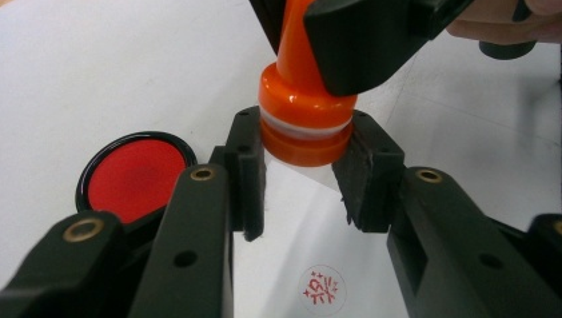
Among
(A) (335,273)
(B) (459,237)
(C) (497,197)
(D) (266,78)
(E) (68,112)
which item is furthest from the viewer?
(E) (68,112)

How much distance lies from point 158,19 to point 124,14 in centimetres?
3.7

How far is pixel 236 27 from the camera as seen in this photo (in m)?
0.27

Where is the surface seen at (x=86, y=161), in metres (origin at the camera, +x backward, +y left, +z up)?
(-0.189, 0.128, -0.001)

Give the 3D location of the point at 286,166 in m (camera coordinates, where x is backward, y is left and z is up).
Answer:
(-0.187, -0.003, -0.005)

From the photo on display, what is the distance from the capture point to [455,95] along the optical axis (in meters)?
0.22

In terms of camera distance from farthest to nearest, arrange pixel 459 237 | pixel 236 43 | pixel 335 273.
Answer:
pixel 236 43 > pixel 335 273 > pixel 459 237

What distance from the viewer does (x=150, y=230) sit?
75 mm

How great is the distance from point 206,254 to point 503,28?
0.15 meters

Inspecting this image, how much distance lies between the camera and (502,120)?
0.21 m

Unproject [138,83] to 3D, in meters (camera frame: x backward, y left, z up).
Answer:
(-0.229, 0.113, 0.060)

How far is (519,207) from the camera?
169mm

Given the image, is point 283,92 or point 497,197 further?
point 497,197

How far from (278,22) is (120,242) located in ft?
0.21

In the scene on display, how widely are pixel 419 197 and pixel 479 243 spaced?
0.051 ft

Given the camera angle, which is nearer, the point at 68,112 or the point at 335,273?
the point at 335,273

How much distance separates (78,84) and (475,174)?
0.30 m

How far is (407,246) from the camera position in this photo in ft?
0.25

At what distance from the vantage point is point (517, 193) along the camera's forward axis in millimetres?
175

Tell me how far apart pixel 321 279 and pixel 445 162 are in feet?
0.37

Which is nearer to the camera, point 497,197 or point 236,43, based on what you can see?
point 497,197

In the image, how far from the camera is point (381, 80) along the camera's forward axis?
0.219 feet

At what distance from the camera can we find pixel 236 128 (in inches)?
3.54
